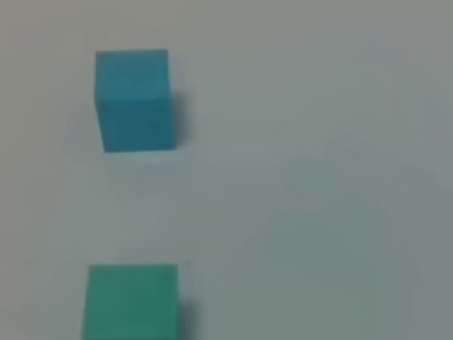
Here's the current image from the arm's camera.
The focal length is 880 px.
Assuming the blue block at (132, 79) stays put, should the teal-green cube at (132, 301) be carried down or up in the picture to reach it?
up
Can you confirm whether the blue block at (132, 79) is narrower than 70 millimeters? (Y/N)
Y
